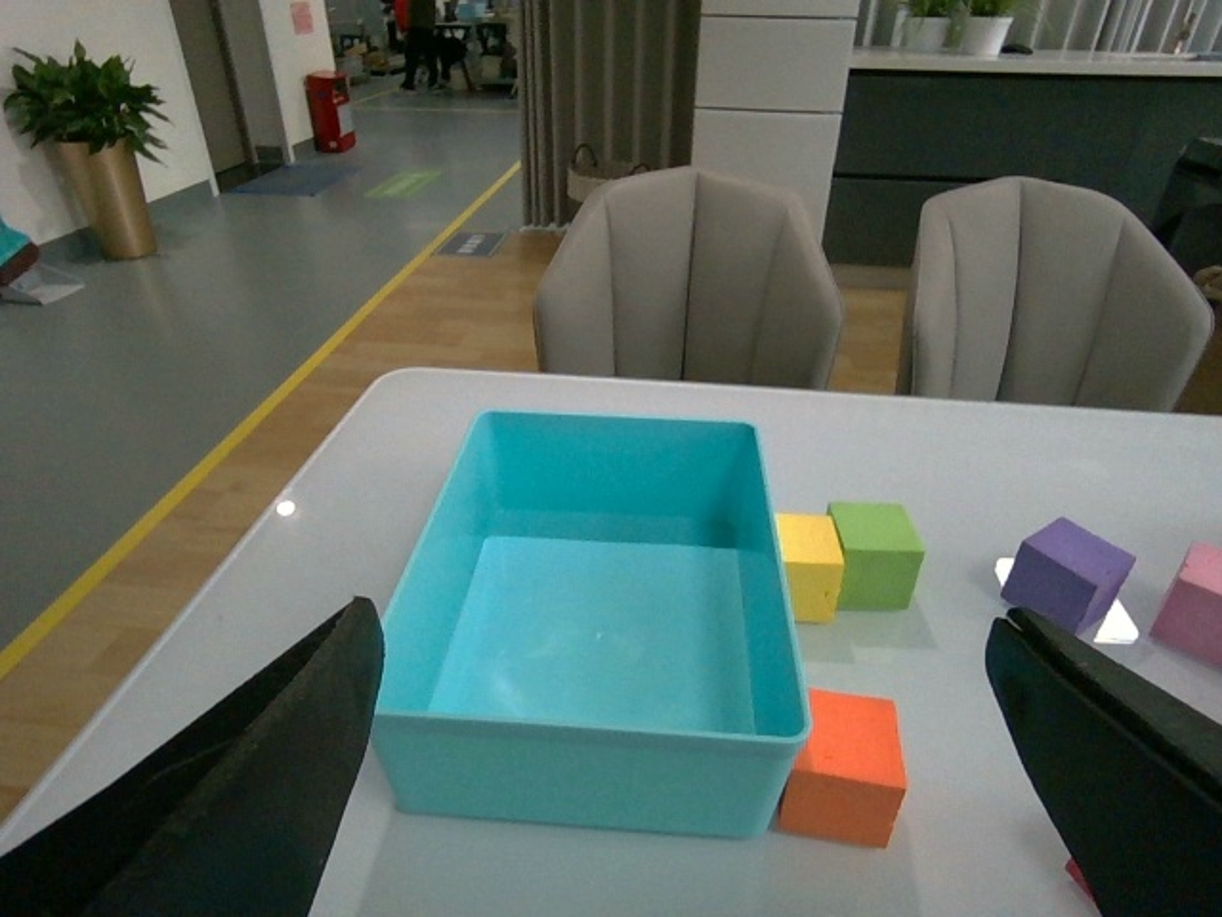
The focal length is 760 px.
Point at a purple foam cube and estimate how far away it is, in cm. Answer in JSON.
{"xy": [1066, 577], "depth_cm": 55.7}
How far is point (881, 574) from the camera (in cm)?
57.5
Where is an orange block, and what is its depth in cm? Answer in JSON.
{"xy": [846, 784], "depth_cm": 40.9}
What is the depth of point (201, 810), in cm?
6.4
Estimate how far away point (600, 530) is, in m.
0.69
